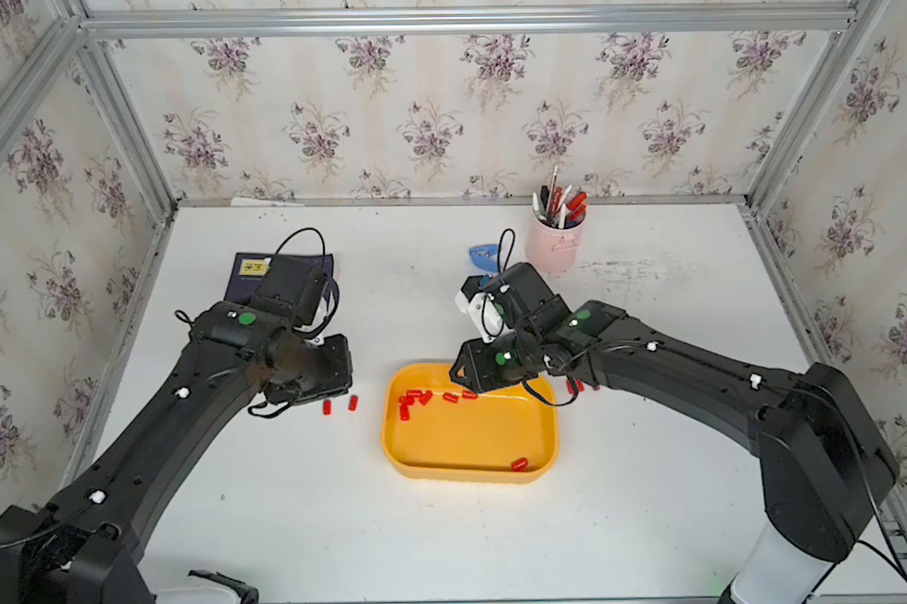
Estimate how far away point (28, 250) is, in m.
0.878
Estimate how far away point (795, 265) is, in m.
1.179
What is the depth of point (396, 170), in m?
1.210
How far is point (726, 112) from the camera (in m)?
1.130
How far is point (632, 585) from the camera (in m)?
0.799
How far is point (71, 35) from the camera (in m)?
0.908
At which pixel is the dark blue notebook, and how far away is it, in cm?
(248, 268), 109.6 cm
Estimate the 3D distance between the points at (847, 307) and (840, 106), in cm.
33.8
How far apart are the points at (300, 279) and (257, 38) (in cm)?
54.3
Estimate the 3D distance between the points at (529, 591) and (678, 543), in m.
0.214
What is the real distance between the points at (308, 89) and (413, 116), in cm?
19.2
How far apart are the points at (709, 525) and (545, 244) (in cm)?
47.9
